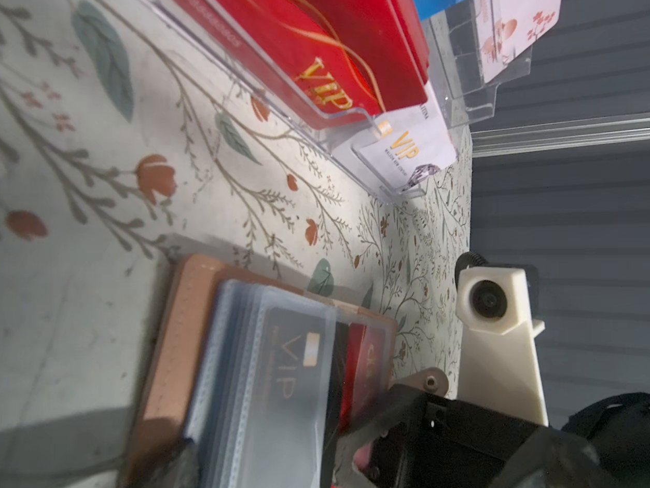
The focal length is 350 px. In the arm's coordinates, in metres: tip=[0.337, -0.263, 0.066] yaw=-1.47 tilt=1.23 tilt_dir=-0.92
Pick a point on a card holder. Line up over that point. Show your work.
Card holder: pixel (164, 371)
Going straight down, the gripper lands at: (259, 437)
Gap right in the picture ≈ -0.021 m
Gap up in the picture ≈ 0.022 m
Picture right, in the arm's axes = (cos(yaw), sin(yaw)) = (cos(-1.47), sin(-1.47)) = (0.101, -0.995)
Picture up, in the arm's axes = (-sin(yaw), cos(yaw)) = (0.995, 0.101)
Move = gap right × picture right + gap up × picture up = -0.021 × (0.101, -0.995) + 0.022 × (0.995, 0.101) = (0.020, 0.023) m
Target = tip + move = (0.337, -0.263) + (0.020, 0.023) = (0.357, -0.240) m
Distance to move = √(0.020² + 0.023²) = 0.030 m
Lined up before moving (within 0.02 m)? 0.030 ≥ 0.02, so no
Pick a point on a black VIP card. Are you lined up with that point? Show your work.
Black VIP card: pixel (291, 371)
Going straight down, the gripper lands at: (259, 437)
Gap right in the picture ≈ 0.016 m
Gap up in the picture ≈ 0.015 m
Picture right, in the arm's axes = (cos(yaw), sin(yaw)) = (cos(-1.47), sin(-1.47)) = (0.101, -0.995)
Picture up, in the arm's axes = (-sin(yaw), cos(yaw)) = (0.995, 0.101)
Move = gap right × picture right + gap up × picture up = 0.016 × (0.101, -0.995) + 0.015 × (0.995, 0.101) = (0.017, -0.014) m
Target = tip + move = (0.337, -0.263) + (0.017, -0.014) = (0.354, -0.277) m
Distance to move = √(0.017² + (-0.014)²) = 0.022 m
Lined up (within 0.02 m)? 0.022 ≥ 0.02, so no
